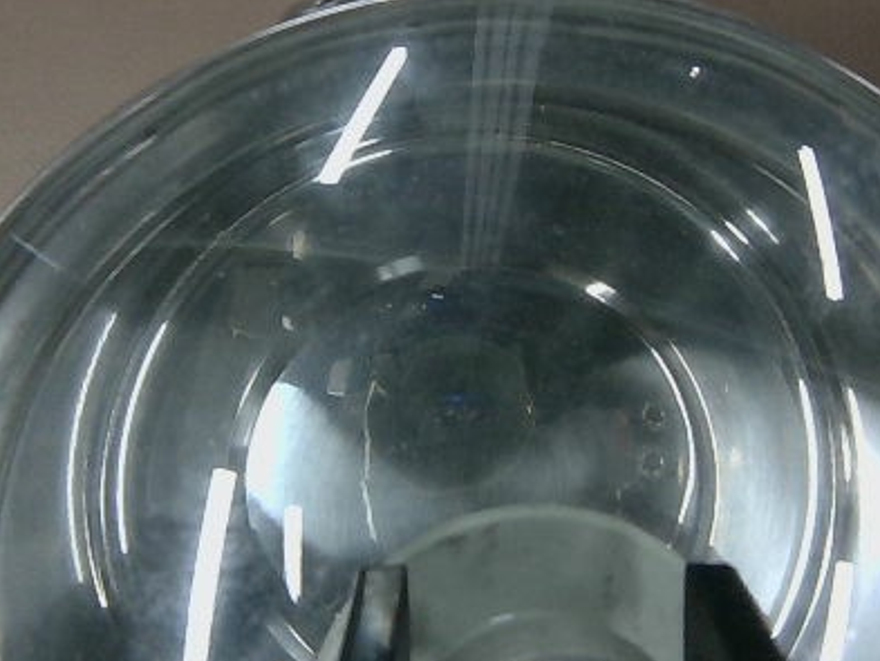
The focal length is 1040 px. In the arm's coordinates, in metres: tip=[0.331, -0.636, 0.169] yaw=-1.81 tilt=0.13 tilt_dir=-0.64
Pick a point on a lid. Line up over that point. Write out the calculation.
Lid: at (480, 238)
Spot straight below the gripper: (544, 623)
Offset right in the picture ≈ -0.005 m
Offset up in the picture ≈ 0.061 m
Picture right, in the arm's axes = (cos(yaw), sin(yaw)) = (cos(-1.81), sin(-1.81)) = (-0.237, -0.972)
Picture up, in the arm's axes = (-sin(yaw), cos(yaw)) = (0.972, -0.237)
Move = offset right × picture right + offset up × picture up = -0.005 × (-0.237, -0.972) + 0.061 × (0.972, -0.237) = (0.060, -0.010) m
Target = tip + move = (0.331, -0.636) + (0.060, -0.010) = (0.391, -0.646) m
Length of the move = √(0.060² + (-0.010)²) = 0.061 m
Lined up to begin with (within 0.02 m)? 0.061 ≥ 0.02, so no
